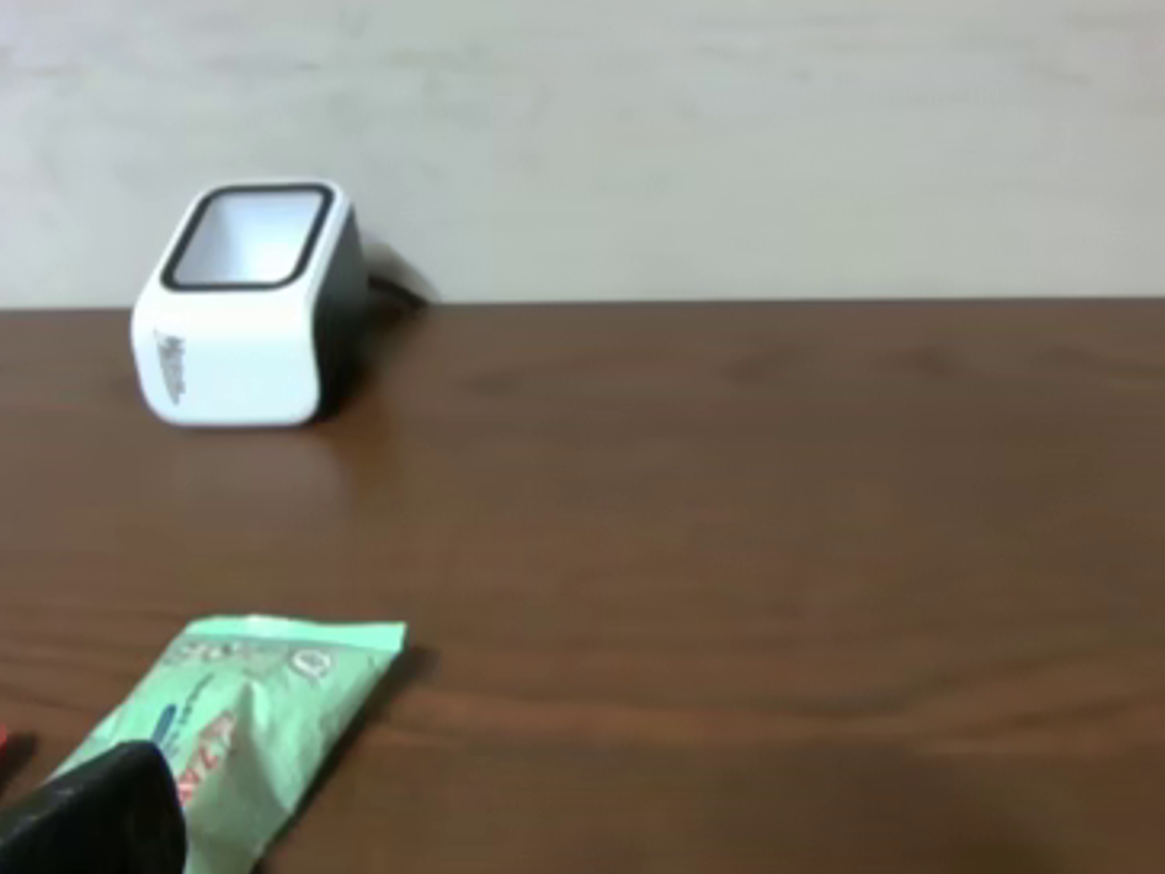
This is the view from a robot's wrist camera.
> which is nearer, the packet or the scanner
The packet.
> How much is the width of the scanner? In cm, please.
11.2 cm.
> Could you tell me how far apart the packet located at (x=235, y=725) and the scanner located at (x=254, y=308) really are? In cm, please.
23.5 cm.
